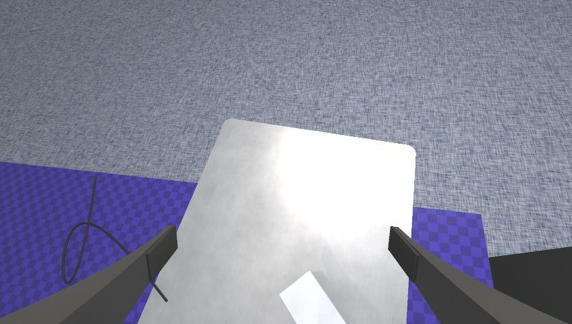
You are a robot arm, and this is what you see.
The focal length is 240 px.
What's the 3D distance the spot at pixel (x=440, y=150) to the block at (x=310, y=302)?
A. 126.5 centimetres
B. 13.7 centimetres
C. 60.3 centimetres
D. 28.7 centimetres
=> A
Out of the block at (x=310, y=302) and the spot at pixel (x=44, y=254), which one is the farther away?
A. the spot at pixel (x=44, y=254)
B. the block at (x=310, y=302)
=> A
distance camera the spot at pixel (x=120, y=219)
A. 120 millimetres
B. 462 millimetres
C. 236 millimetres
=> B
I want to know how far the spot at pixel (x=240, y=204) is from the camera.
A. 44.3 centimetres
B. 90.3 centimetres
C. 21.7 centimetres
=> A
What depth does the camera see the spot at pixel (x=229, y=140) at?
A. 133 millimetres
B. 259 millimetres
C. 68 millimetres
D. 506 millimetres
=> D
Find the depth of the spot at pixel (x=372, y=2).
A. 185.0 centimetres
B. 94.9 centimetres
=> A
